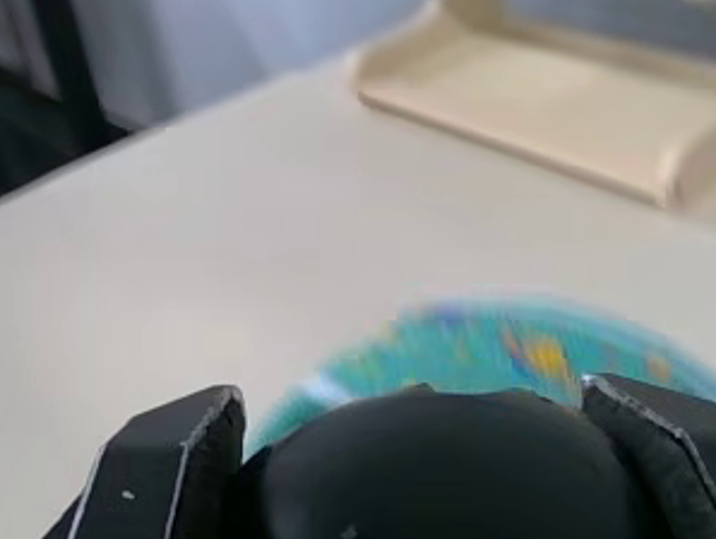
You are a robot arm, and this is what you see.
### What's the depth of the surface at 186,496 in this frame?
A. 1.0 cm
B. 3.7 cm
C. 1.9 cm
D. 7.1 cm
D. 7.1 cm

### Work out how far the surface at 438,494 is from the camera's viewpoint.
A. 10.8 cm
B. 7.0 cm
B. 7.0 cm

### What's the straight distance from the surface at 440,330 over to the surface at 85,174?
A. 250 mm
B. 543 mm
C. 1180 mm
B. 543 mm

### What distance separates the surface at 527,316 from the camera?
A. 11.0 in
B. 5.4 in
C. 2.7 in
A. 11.0 in

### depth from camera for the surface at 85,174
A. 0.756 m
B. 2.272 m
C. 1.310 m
A. 0.756 m

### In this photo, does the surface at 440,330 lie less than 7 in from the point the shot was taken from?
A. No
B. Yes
A. No

